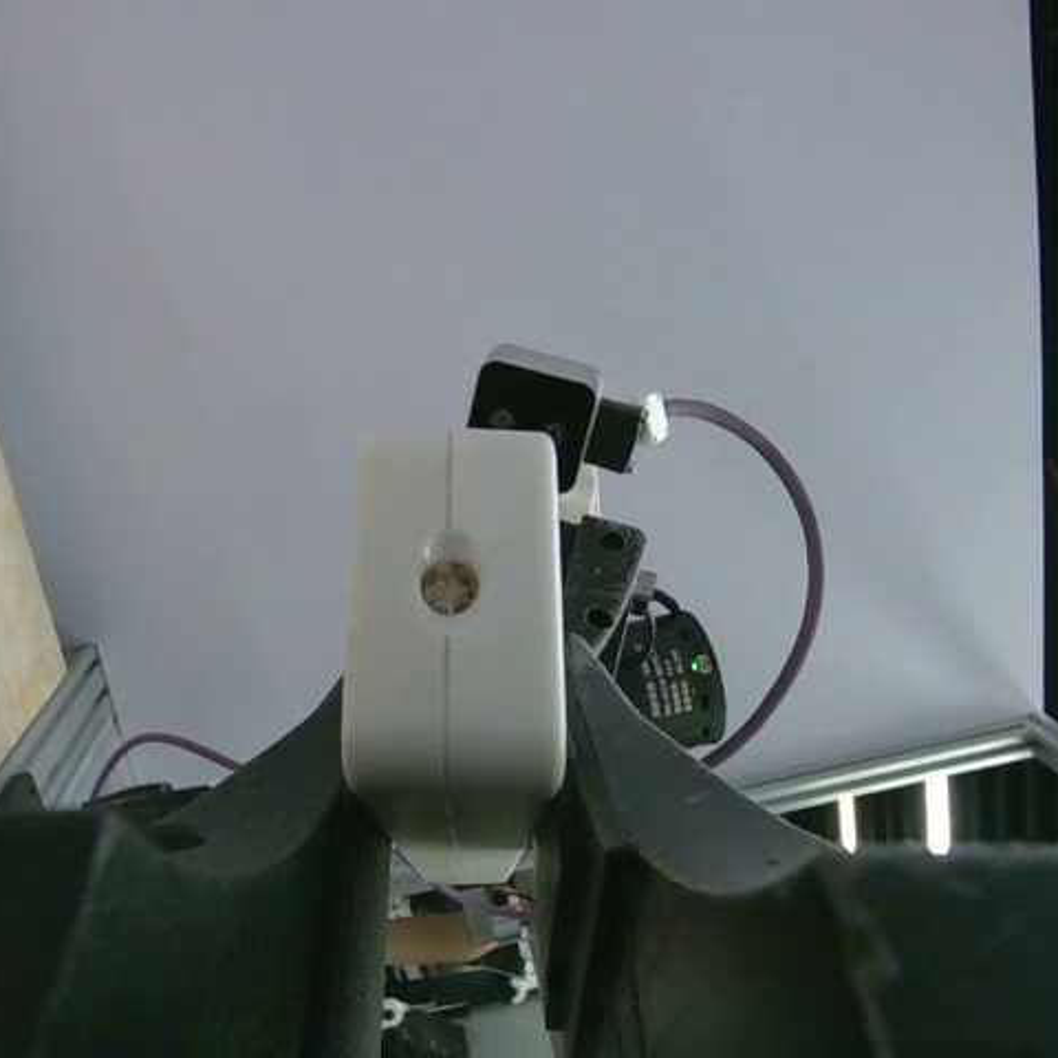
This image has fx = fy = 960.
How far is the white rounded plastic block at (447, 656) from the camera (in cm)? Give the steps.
Real size ≈ 2.0 cm
Endpoints: (347, 656), (563, 656)
Size in pixels = 563 − 347 = 216 px
Depth = focal length × real size / size in pixels = 960 × 2.0 / 216 = 8.9 cm
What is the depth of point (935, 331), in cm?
89.0
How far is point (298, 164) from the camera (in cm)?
78.7
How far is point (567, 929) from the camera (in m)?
0.10
